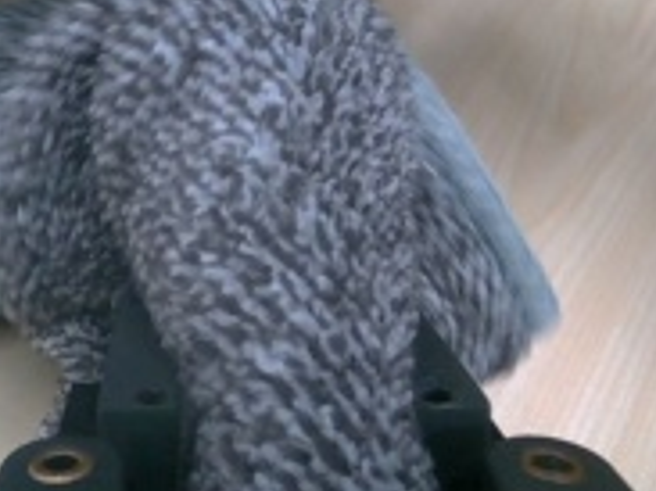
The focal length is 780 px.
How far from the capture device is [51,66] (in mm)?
80

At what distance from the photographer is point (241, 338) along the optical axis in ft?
0.218

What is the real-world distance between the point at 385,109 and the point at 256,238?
0.071 ft

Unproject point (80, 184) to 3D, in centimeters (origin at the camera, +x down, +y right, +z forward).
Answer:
(-0.7, -2.7, 8.3)

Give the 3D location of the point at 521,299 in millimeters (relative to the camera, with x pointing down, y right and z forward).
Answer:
(7, 24, 106)

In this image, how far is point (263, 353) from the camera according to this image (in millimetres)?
66

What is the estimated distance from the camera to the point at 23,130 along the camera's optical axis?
0.081 meters

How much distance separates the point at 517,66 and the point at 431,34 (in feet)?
0.098

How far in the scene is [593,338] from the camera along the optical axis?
0.208m

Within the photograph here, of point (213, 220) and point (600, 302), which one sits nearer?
point (213, 220)

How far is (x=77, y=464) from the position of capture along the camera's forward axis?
0.064m

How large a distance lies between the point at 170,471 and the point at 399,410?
2.1 centimetres

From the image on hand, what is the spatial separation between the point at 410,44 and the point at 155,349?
0.164 m

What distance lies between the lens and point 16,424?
12.5cm

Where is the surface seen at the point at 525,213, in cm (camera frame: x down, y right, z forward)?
(-0.8, 4.9, 21.4)

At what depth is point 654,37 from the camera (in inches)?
11.16

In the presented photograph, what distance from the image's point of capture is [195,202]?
0.069m

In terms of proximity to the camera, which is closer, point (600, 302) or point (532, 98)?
point (600, 302)

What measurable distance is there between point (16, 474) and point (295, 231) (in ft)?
0.107

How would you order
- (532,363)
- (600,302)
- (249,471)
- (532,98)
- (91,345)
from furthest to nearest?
(532,98)
(600,302)
(532,363)
(91,345)
(249,471)

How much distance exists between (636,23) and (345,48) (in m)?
0.229

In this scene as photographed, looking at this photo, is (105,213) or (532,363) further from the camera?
(532,363)

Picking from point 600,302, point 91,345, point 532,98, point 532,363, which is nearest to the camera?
point 91,345
